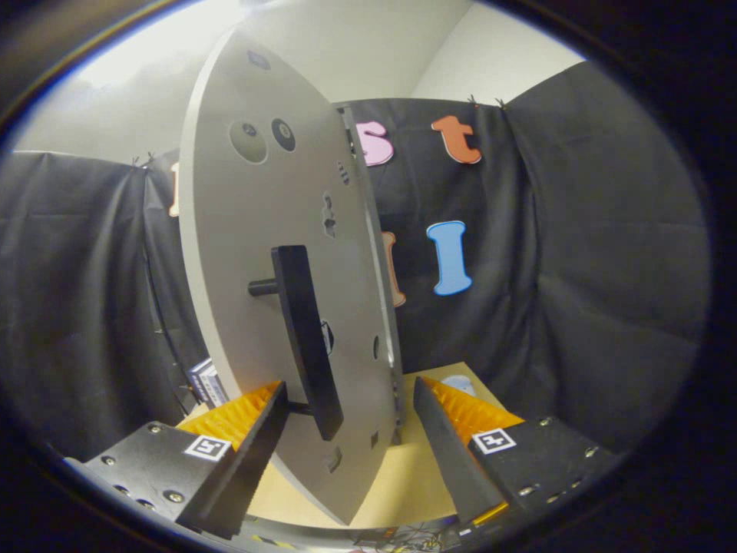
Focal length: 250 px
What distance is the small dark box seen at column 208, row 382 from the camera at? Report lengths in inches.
Looks like 23.1 inches.
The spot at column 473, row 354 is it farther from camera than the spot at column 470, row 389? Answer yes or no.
yes
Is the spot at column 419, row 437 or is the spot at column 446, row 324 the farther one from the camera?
The spot at column 446, row 324 is deeper.
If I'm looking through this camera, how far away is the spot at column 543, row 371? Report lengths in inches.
Maybe 33.0 inches.
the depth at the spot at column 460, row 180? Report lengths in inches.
I'd estimate 32.3 inches.
